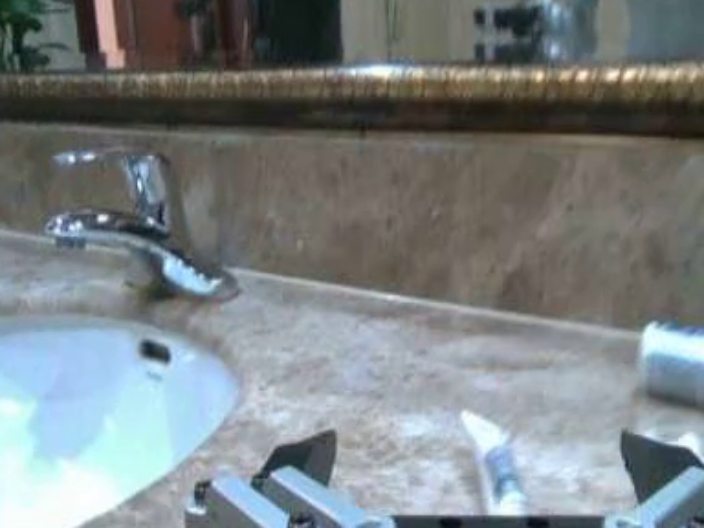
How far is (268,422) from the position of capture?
17.19 inches

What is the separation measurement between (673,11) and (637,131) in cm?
81.2

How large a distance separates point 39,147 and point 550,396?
2.551 ft

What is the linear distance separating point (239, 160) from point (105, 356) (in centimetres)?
21.0

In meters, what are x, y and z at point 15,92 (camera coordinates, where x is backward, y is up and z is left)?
(-0.901, 0.177, 0.456)

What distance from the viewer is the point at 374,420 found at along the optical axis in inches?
16.73

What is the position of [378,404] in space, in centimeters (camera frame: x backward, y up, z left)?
(-44.5, -7.8, -2.1)

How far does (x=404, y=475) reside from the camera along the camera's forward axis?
1.197ft

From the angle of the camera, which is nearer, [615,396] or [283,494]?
[283,494]

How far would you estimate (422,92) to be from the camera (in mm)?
560

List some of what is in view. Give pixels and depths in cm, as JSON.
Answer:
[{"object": "stick", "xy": [475, 439], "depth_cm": 35.1}]

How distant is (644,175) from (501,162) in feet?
0.420

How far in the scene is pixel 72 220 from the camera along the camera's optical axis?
0.605 m

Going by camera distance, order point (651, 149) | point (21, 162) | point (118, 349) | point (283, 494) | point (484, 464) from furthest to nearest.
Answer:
point (21, 162)
point (118, 349)
point (651, 149)
point (484, 464)
point (283, 494)

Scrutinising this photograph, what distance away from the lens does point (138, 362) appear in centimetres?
66.2

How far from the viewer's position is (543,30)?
1110 millimetres

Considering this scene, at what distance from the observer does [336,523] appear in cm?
13.5

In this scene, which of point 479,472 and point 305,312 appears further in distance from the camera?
point 305,312
